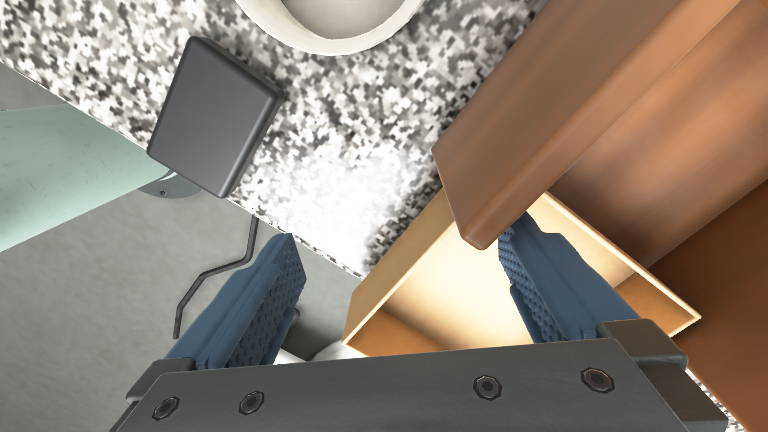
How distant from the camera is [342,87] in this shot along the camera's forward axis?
213 mm

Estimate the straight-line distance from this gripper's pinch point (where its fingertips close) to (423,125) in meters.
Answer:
0.105

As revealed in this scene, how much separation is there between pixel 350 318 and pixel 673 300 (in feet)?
0.699

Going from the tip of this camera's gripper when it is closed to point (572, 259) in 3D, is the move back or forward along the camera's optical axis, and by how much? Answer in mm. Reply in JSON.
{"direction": "back", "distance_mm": 55}

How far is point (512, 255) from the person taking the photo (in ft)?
0.413

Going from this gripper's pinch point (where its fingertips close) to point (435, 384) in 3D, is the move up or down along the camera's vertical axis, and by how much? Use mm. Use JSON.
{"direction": "down", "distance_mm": 16}

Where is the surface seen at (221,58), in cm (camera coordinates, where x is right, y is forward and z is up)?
(-9.7, 19.0, 9.4)

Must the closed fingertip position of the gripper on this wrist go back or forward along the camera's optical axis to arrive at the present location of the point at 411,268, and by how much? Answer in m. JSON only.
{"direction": "forward", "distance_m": 0.034}

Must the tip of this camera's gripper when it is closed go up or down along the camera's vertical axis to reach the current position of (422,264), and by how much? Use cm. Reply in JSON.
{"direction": "down", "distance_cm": 2.3}

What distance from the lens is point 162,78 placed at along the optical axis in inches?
8.53

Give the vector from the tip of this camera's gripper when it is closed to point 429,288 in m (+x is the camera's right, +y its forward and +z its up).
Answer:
(0.031, 0.101, -0.044)

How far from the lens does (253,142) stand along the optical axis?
0.212 metres

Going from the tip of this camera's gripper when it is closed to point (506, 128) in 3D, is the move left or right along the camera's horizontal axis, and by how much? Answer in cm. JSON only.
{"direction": "right", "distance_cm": 4.4}

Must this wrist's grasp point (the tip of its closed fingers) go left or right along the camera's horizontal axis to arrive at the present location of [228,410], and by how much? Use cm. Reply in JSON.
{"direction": "left", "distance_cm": 3.4}

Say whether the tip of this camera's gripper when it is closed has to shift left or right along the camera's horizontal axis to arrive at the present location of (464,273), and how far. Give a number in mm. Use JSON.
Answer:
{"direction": "right", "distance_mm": 57}

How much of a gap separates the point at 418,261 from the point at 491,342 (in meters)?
0.143

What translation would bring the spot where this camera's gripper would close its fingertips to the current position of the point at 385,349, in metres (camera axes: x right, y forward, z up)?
(-0.004, 0.081, -0.084)

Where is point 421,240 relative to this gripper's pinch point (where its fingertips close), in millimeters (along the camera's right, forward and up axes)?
(18, 44, -1)

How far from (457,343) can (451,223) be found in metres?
0.152

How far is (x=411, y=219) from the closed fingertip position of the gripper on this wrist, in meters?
0.102
